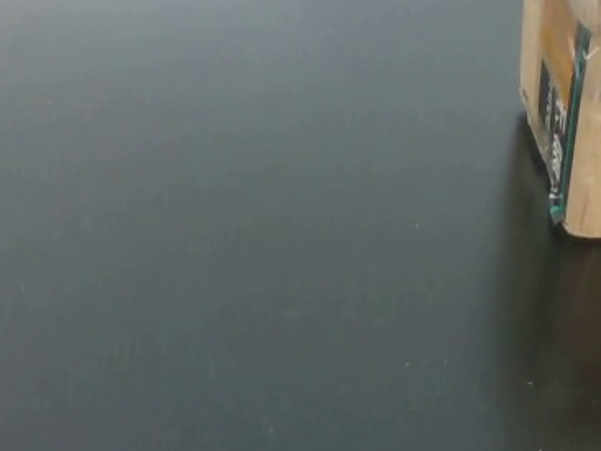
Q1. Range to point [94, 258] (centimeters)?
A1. about 35.9 cm

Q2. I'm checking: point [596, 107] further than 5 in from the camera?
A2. yes

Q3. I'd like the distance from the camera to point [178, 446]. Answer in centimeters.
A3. about 28.3 cm

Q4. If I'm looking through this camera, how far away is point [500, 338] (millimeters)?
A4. about 311 mm

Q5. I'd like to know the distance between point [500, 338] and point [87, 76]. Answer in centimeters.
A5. about 25.2 cm

